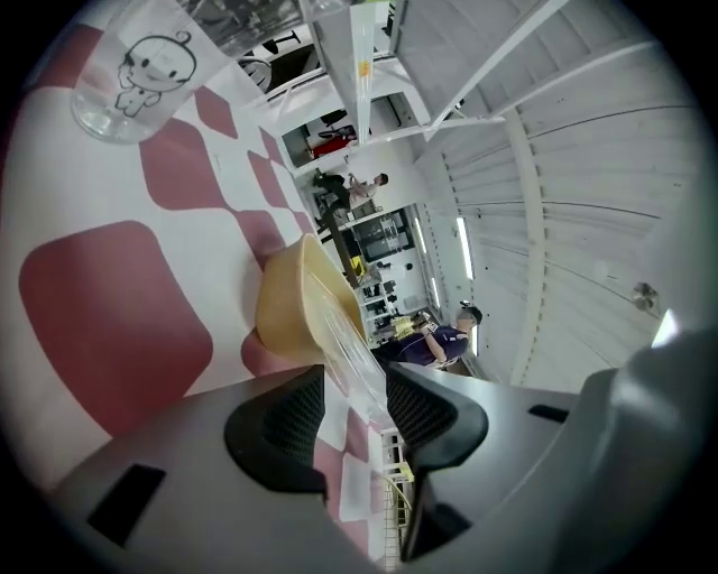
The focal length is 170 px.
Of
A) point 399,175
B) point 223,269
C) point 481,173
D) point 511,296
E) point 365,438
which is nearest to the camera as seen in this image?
point 223,269

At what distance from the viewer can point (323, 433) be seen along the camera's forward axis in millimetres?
133

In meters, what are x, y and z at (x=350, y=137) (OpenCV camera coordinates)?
(-0.192, -3.291, 3.121)

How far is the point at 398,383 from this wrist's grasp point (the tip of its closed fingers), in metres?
0.030

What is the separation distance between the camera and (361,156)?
3759 mm

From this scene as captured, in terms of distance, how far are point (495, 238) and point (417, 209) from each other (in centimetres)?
221.4

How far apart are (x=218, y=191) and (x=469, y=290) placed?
4.788m

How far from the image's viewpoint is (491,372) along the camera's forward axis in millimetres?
3532

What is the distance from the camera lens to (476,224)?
2.775 meters

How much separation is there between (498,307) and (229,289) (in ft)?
13.071

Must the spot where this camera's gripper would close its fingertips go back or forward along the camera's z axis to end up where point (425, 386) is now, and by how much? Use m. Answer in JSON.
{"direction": "back", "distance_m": 0.044}

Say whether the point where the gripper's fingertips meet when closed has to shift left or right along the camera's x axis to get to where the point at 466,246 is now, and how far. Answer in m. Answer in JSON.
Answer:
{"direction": "right", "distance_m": 1.908}

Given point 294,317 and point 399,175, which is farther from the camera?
point 399,175

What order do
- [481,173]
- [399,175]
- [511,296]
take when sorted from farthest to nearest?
[399,175], [511,296], [481,173]

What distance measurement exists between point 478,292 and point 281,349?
173.51 inches

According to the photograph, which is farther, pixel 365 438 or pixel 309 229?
pixel 309 229

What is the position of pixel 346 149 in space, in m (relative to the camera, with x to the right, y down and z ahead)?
(-0.070, -0.719, 0.771)

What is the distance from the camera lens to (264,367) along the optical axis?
4.13 inches

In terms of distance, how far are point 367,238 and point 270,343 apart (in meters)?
4.509

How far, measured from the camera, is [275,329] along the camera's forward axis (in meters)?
0.104

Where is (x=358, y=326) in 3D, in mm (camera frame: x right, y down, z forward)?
(-1, 65, 253)

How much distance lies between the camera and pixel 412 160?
3.732 m

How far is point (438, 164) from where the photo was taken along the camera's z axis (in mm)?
3058

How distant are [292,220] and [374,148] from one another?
4.818 metres

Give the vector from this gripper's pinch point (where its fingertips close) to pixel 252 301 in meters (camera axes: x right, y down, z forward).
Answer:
(-0.090, -0.040, 0.009)

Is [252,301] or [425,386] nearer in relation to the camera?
[425,386]

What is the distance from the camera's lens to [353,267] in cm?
147.8
